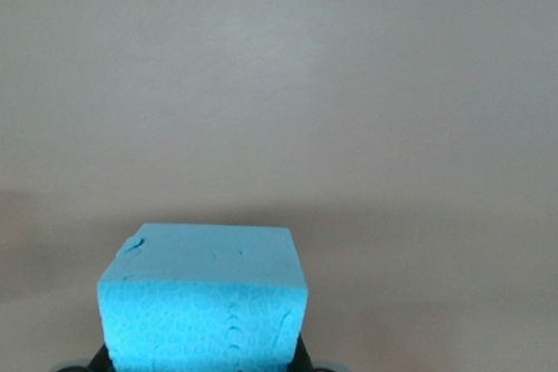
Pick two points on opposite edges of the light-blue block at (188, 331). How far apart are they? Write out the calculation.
Actual size ≈ 5.3 cm
Edge pixels: (104, 331), (299, 331)
Size in pixels = 299 - 104 = 195 px
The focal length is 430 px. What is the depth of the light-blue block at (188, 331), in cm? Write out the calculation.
Depth = focal length · actual size / size in pixels = 430 · 5.3 / 195 = 11.7 cm
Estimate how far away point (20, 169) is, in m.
0.277
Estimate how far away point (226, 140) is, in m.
0.276
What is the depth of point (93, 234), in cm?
28.2
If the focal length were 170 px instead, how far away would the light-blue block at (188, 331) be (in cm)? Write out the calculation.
Depth = focal length · actual size / size in pixels = 170 · 5.3 / 195 = 4.6 cm
